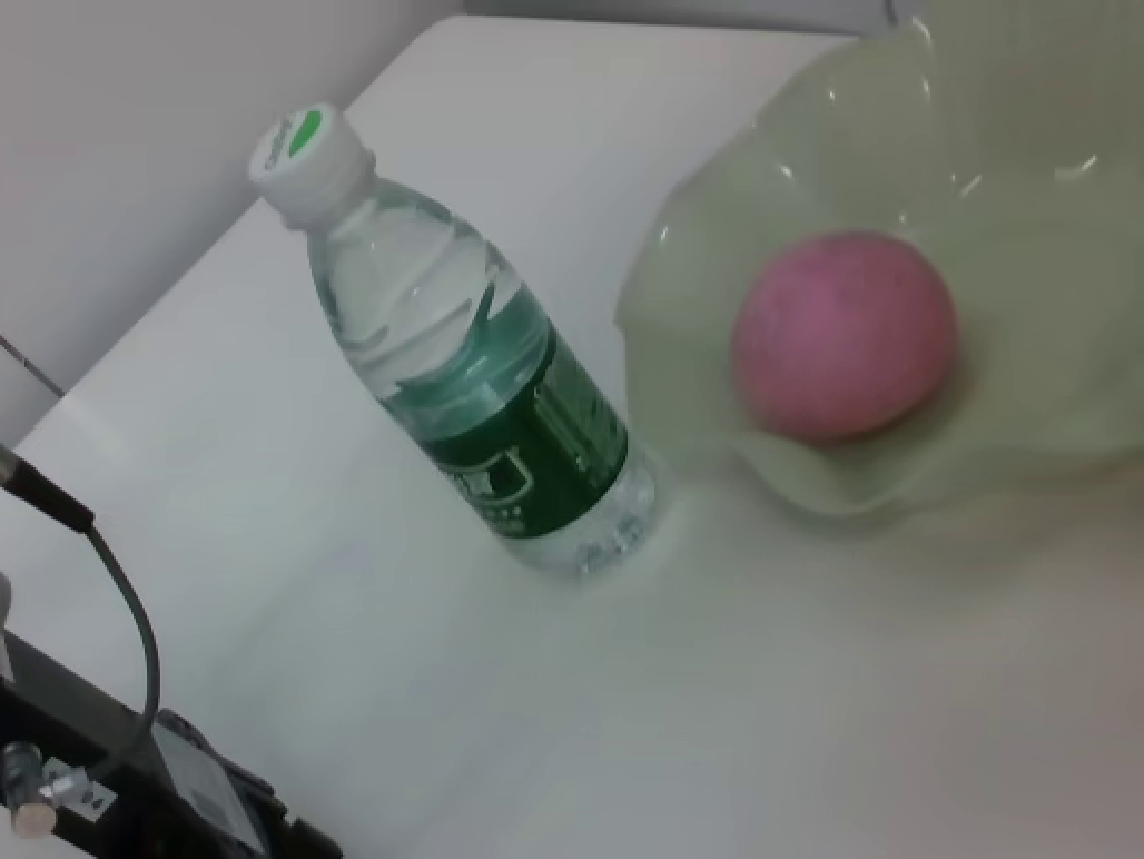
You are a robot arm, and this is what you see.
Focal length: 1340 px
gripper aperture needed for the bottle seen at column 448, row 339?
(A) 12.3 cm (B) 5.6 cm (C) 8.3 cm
B
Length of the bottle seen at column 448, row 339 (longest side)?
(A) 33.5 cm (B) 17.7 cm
B
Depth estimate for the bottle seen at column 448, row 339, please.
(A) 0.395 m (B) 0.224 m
A
